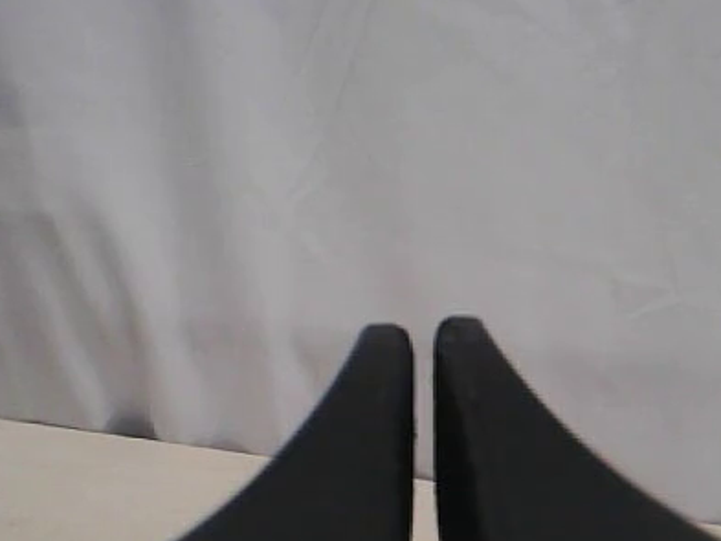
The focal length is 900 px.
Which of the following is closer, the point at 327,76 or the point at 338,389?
the point at 338,389

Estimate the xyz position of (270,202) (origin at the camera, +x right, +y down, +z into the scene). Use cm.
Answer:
(-6.8, -5.1, 68.2)

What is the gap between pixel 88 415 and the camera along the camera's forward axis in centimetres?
84.4

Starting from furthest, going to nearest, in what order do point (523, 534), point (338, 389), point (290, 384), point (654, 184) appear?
point (290, 384)
point (654, 184)
point (338, 389)
point (523, 534)

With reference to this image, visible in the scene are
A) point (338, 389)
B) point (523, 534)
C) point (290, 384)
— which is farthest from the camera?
point (290, 384)

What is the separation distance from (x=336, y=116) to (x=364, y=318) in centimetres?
16.3

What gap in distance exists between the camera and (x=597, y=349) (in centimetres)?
65.7

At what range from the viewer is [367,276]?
68.7 cm

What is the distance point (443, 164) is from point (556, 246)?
98mm

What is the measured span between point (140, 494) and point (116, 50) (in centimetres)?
35.5

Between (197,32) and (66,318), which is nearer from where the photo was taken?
(197,32)

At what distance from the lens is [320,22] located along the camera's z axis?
0.61m

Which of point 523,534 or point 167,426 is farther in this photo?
point 167,426

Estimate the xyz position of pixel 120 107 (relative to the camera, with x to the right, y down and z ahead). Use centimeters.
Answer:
(-18.2, -12.4, 68.4)

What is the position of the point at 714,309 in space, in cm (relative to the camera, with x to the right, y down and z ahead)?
(24.0, 2.6, 61.6)

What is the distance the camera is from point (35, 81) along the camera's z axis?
695mm

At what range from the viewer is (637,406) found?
66.9 cm

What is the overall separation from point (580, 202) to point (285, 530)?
56.4 centimetres

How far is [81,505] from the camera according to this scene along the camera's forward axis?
75.5 centimetres

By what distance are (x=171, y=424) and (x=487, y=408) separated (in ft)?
2.49

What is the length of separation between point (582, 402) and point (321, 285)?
21.4cm

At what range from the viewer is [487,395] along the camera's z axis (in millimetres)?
94

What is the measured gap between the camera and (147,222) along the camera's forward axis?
28.53 inches
